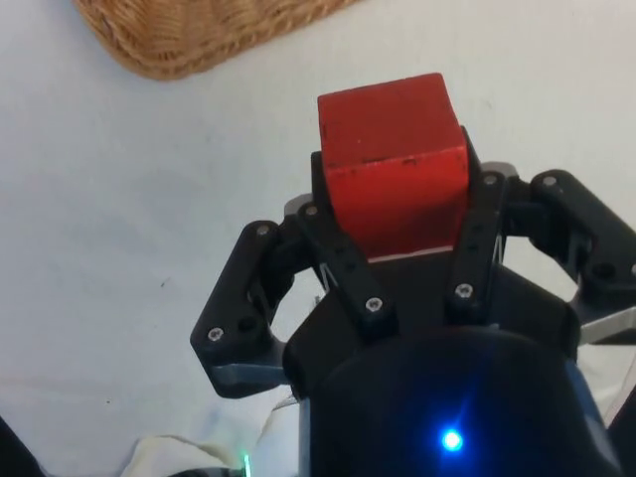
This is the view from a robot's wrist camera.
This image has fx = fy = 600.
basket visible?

yes

